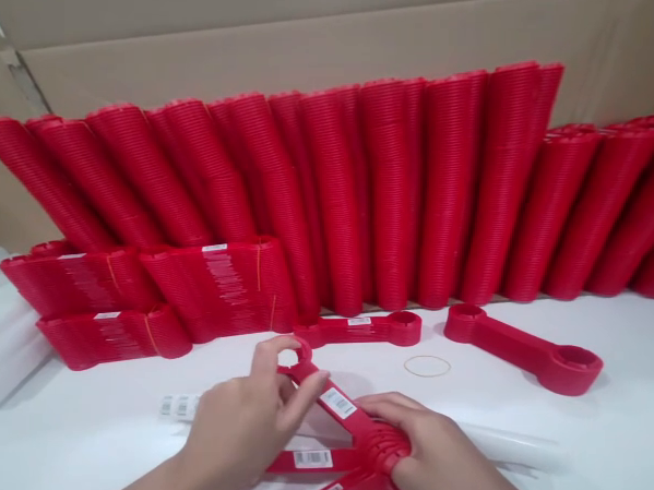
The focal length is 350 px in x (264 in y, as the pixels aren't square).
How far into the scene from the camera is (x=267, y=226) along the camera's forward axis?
1.327 feet

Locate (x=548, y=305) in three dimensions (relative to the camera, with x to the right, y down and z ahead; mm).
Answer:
(288, 107, 457)

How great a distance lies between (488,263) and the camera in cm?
43.9

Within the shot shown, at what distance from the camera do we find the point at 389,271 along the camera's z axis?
0.447 metres

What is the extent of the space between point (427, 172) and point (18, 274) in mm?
473

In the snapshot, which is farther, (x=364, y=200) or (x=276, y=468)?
(x=364, y=200)

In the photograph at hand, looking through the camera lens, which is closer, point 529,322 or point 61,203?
point 61,203

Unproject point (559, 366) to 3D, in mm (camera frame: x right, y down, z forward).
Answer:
(202, 142, 295)

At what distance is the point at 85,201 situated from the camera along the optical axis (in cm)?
37.1

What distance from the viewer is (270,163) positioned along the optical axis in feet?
1.193

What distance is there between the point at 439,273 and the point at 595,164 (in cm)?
21.8

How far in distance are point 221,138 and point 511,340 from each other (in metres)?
0.393

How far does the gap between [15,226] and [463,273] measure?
0.712 m

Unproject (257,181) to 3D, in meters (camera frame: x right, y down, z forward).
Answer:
(-0.074, -0.086, 0.378)

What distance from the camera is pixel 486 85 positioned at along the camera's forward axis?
14.37 inches

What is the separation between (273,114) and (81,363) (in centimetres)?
43.3

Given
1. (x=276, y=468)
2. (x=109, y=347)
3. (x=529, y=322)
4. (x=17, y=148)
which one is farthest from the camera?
(x=529, y=322)

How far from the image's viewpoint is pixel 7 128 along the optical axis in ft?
1.088

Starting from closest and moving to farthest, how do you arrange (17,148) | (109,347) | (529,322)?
(17,148), (109,347), (529,322)

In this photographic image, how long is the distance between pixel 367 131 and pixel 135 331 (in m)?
0.385

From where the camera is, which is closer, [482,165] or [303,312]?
[482,165]

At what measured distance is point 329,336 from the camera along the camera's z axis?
0.394m

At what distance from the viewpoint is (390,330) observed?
0.391m
